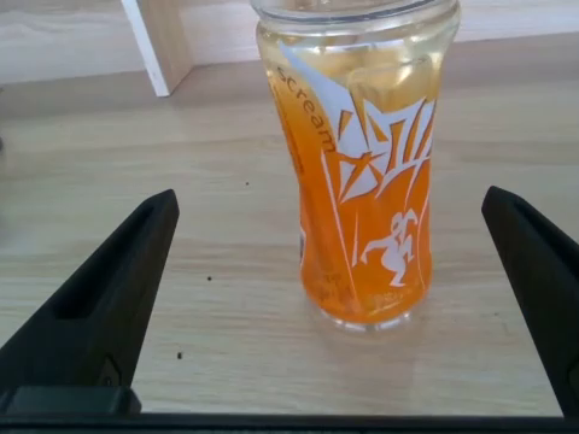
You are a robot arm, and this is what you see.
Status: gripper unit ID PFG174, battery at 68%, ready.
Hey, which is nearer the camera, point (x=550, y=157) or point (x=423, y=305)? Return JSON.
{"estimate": "point (x=423, y=305)"}
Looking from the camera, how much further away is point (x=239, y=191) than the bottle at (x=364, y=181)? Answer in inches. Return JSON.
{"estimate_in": 7.6}
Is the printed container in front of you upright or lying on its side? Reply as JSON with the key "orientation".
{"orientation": "upright"}
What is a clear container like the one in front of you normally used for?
Holding liquids, such as drinks
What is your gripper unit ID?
My gripper unit ID is PFG174.
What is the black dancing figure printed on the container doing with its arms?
The figure printed on the container is white, not black, and its arms are stretched out.
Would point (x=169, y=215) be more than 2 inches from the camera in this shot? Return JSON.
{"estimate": true}
